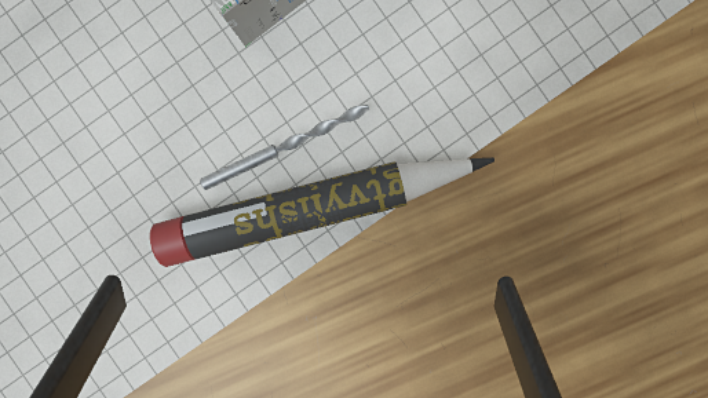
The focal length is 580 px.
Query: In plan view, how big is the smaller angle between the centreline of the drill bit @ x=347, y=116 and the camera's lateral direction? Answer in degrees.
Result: 25
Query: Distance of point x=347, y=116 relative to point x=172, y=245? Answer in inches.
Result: 3.2
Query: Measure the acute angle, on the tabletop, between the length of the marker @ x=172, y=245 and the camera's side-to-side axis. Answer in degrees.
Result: 14
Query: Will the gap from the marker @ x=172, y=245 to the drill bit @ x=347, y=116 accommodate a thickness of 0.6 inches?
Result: nope
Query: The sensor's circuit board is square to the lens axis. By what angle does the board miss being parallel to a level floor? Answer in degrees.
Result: 2
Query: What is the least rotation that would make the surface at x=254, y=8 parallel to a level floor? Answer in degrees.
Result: 90
